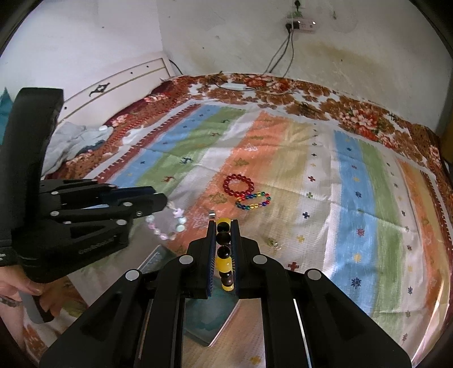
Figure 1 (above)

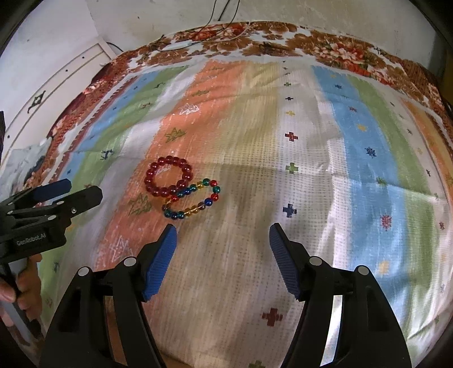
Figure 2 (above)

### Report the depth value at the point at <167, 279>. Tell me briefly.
About 6.4 inches.

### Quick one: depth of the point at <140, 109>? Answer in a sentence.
The depth is 14.1 inches.

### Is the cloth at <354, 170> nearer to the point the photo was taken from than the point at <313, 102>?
Yes.

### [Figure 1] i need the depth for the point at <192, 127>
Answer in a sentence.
It's roughly 24.3 inches from the lens.

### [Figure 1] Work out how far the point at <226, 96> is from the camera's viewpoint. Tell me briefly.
32.6 inches.

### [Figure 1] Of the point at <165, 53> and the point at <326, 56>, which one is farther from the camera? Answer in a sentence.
That's the point at <165, 53>.

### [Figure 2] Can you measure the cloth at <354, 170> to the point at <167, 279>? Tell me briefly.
~10.7 inches

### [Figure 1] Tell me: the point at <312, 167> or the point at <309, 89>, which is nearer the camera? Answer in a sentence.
I'd say the point at <312, 167>.

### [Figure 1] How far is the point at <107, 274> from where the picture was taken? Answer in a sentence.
The depth is 9.7 inches.

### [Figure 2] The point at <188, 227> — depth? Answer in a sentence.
It's 7.6 inches away.

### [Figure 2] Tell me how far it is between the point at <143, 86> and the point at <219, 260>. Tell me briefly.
Straight line: 21.0 inches.

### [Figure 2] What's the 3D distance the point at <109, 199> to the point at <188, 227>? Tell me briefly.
5.8 inches or so.

